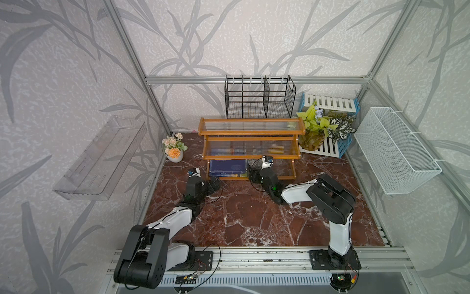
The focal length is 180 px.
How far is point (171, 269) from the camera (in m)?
0.729
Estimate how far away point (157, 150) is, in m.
1.141
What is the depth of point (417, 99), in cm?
72.1
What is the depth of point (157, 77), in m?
0.948
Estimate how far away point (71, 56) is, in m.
0.584
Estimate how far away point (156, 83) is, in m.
0.983
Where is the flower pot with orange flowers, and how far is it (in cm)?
(174, 149), 99.7 cm
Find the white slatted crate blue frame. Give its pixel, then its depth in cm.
(329, 105), 98.7 cm
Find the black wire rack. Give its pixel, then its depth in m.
(246, 96), 1.071 m
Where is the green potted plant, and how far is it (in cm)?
(313, 137), 107.3 cm
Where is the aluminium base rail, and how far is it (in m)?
(386, 258), 0.771 m
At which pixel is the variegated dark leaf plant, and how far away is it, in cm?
(343, 121), 91.3 cm
